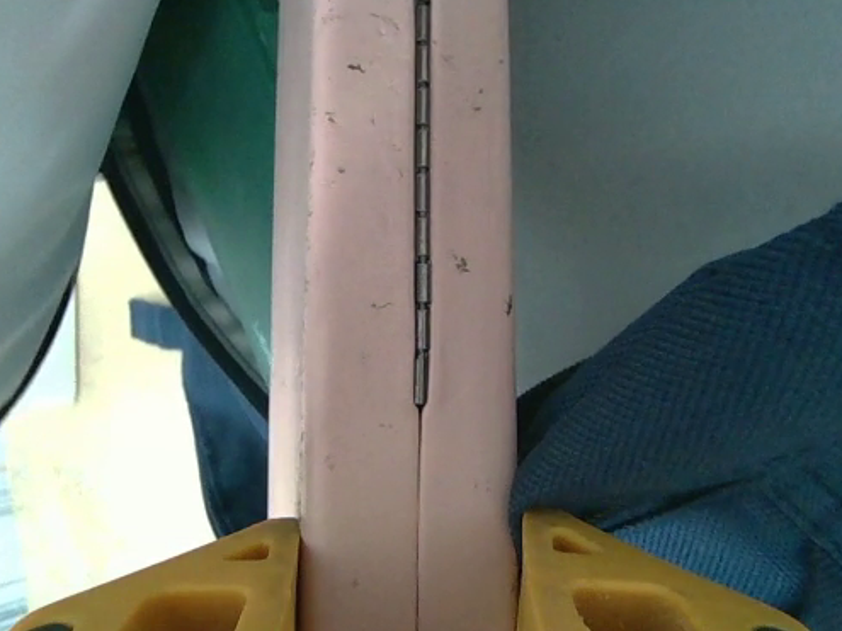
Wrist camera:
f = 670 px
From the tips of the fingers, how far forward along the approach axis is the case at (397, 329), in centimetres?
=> About 0.8 cm
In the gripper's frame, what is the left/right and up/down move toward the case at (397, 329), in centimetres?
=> Left by 0.2 cm; up by 3.1 cm
